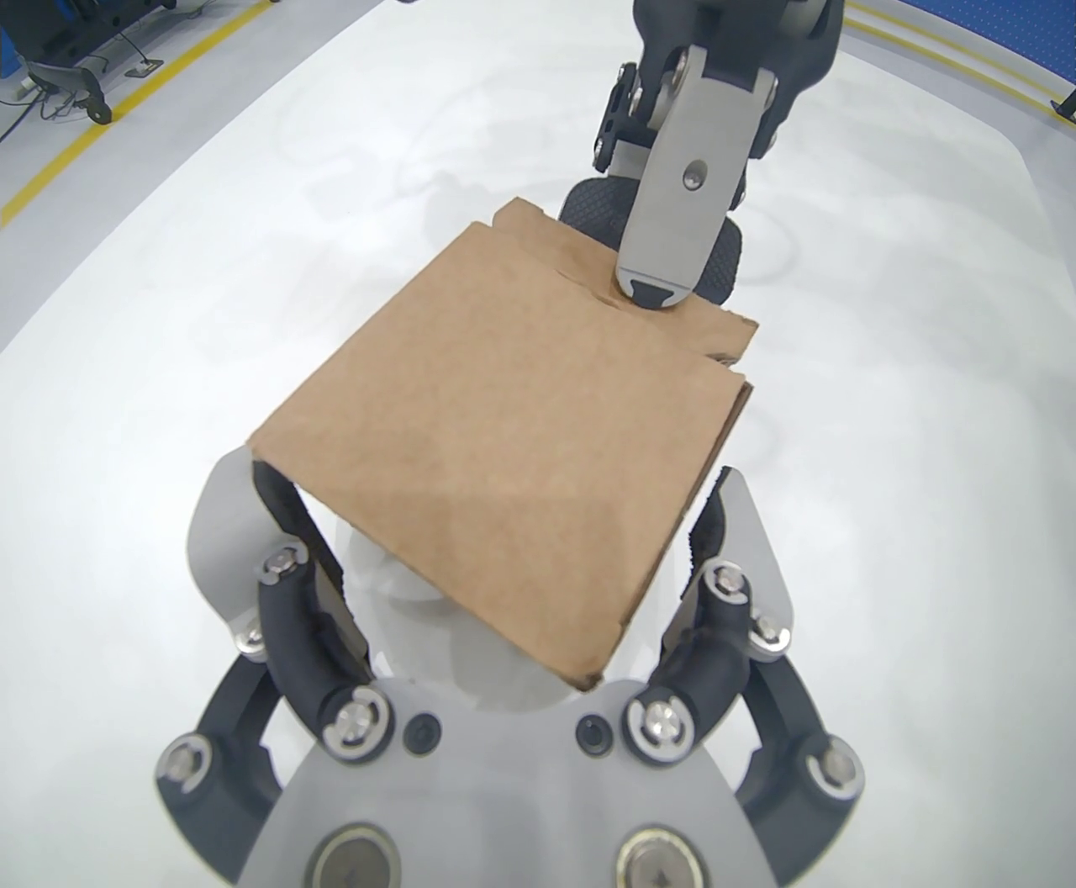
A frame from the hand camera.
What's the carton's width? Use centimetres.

Roughly 8.6 centimetres.

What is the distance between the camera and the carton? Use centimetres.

Close to 8.8 centimetres.

